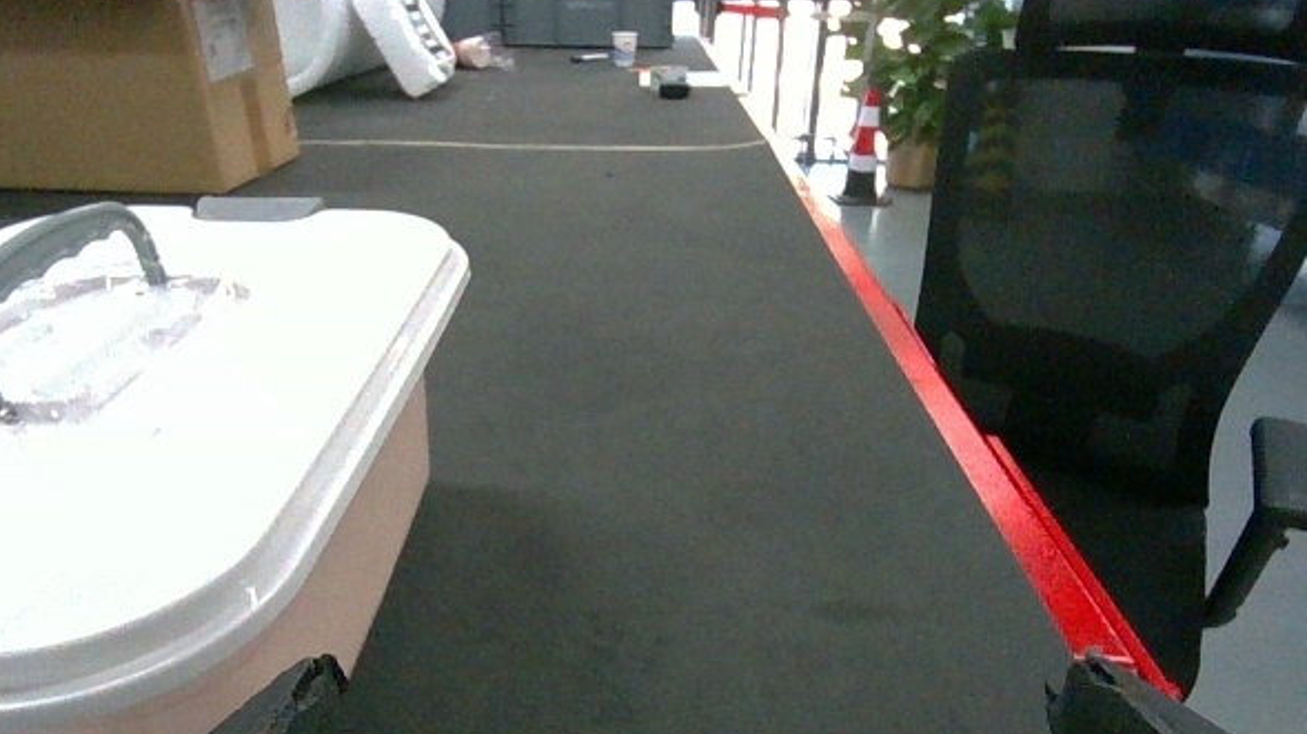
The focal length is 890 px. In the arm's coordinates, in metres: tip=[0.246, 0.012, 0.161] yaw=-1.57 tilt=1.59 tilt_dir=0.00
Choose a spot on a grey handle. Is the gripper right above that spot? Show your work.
Grey handle: at (67, 231)
Where the gripper would land: below the image
Error right in the image ~ -0.216 m
Error up in the image ~ 0.255 m
Image right, in the arm's axes = (cos(yaw), sin(yaw)) = (cos(-1.57), sin(-1.57)) = (0.001, -1.000)
Image up, in the arm's axes = (-sin(yaw), cos(yaw)) = (1.000, 0.001)
Move = error right * image right + error up * image up = -0.216 * (0.001, -1.000) + 0.255 * (1.000, 0.001) = (0.255, 0.216) m
Target = tip + move = (0.246, 0.012) + (0.255, 0.216) = (0.501, 0.228) m
Distance to move = sqrt(0.255**2 + 0.216**2) = 0.334 m
Lined up (within 0.02 m)? 0.334 >= 0.02, so no
